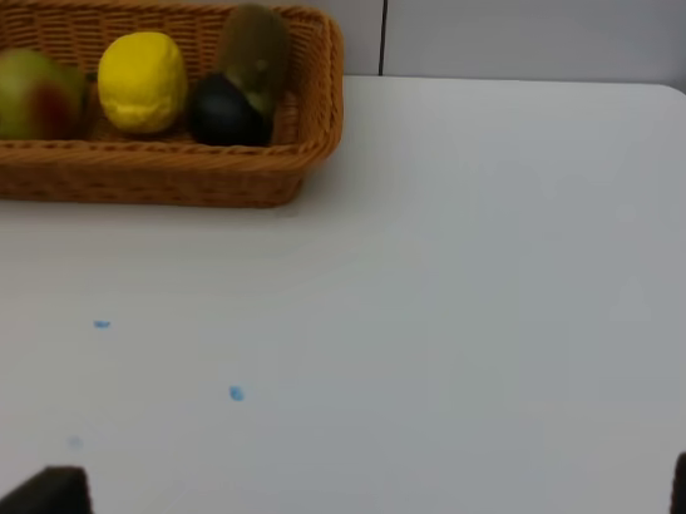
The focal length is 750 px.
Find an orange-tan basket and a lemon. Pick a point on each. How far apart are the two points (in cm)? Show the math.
Orange-tan basket: at (105, 166), depth ≈ 48.5 cm
Lemon: at (142, 82), depth ≈ 53.7 cm
Difference in the image plane ≈ 6.9 cm
Depth difference = 53.7 - 48.5 = 5.2 cm
Distance = sqrt(difference in the image plane^2 + depth difference^2) = sqrt(6.9^2 + 5.2^2) = 8.6 cm
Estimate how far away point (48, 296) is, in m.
0.48
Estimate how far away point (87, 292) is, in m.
0.49
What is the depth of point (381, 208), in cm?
55.1
